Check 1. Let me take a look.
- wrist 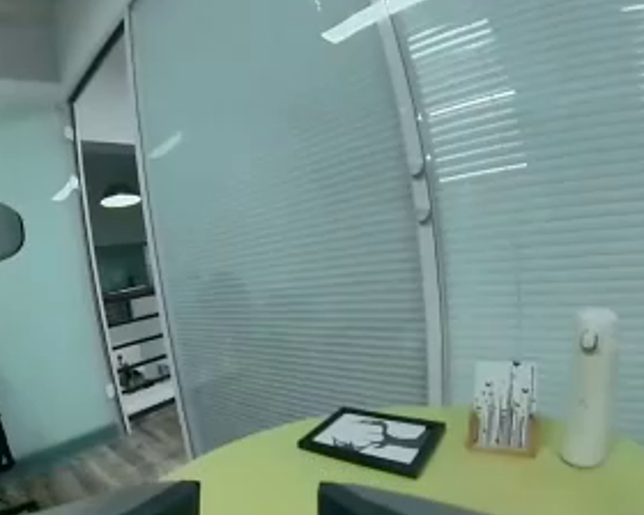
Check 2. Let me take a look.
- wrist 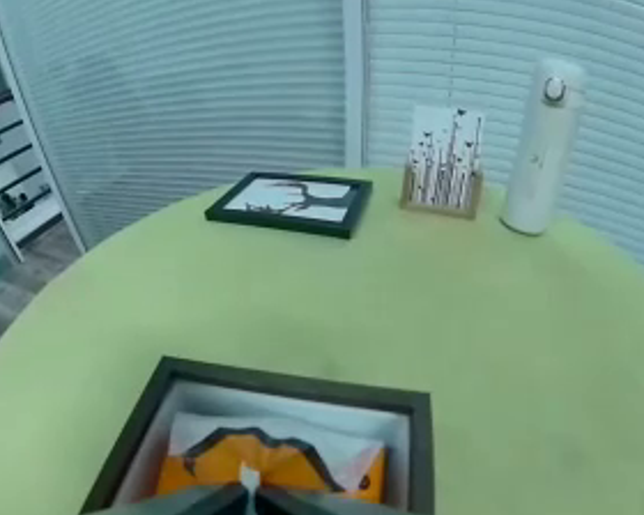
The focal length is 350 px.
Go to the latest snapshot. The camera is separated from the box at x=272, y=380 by 16.3cm.
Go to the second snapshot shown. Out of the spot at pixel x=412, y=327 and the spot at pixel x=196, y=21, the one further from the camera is the spot at pixel x=196, y=21.
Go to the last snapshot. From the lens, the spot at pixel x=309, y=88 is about 62.8cm away.
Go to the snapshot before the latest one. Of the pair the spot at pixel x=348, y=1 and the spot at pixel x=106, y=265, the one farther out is the spot at pixel x=106, y=265.
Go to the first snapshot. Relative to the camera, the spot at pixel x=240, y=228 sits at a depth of 93.1cm.
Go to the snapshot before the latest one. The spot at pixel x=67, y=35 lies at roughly 142.8cm from the camera.
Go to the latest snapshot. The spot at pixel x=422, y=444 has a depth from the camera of 13.5cm.
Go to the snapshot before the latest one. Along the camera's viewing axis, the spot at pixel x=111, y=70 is 139.4cm out.
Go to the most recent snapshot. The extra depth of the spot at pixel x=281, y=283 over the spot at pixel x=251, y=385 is 18.6cm.
